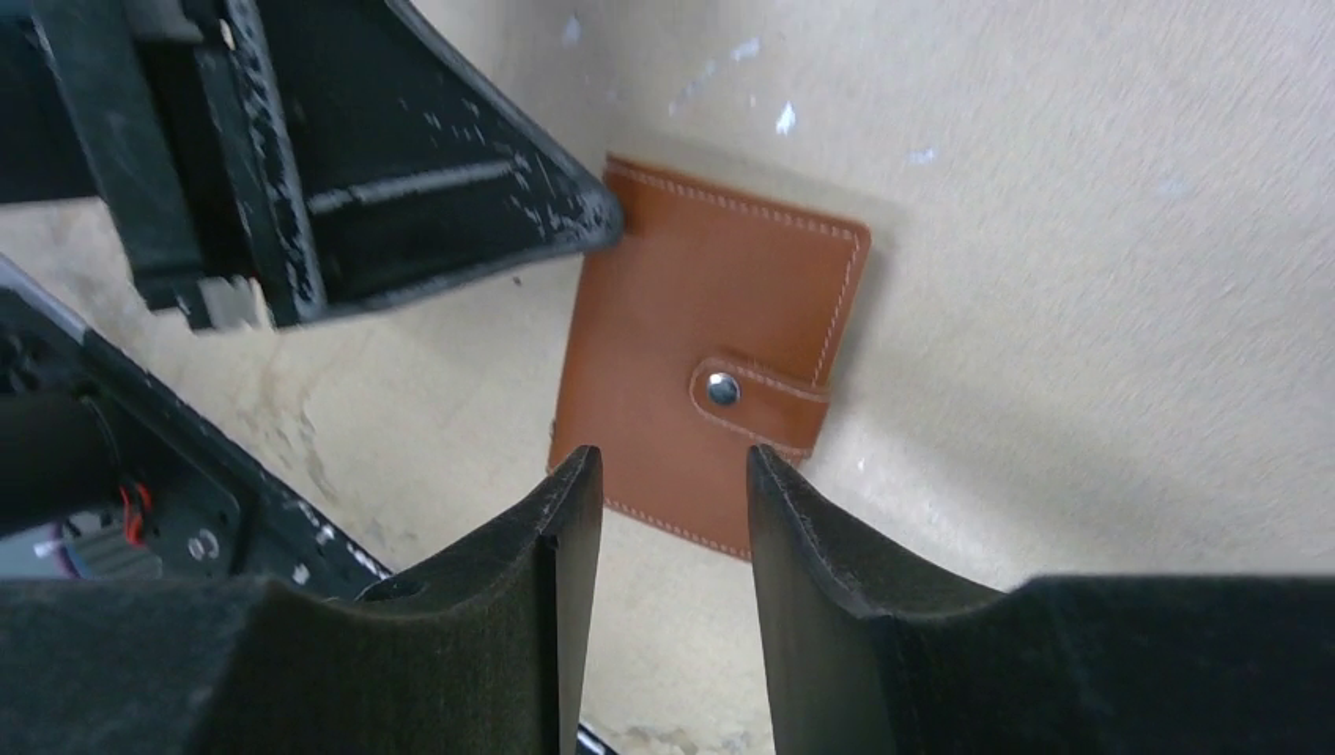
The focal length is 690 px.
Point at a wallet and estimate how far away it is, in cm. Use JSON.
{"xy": [715, 298], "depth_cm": 18.9}
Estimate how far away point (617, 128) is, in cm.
20.2
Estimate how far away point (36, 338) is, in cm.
33.6
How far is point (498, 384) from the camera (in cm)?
24.4
